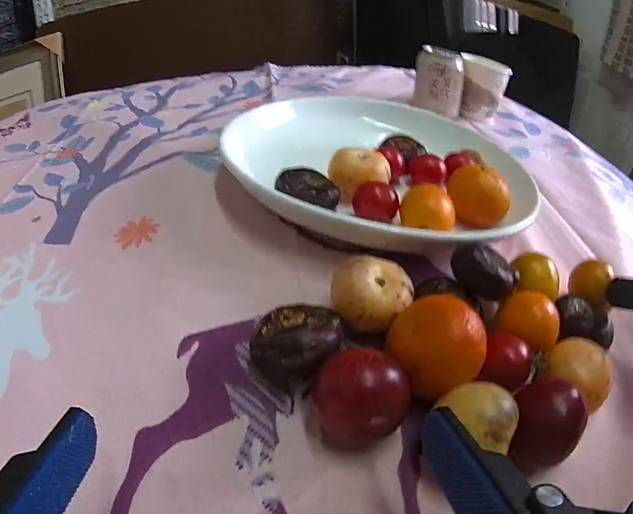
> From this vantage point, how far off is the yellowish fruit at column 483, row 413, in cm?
I'd say 12.8 cm.
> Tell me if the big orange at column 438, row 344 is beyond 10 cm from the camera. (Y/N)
Y
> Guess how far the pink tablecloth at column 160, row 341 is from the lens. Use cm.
It's roughly 18.4 cm from the lens.
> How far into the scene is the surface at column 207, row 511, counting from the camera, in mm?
Close to 123 mm.
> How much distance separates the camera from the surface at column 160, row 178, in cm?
Somewhere near 31.1 cm.
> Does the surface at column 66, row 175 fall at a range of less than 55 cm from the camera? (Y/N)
Y
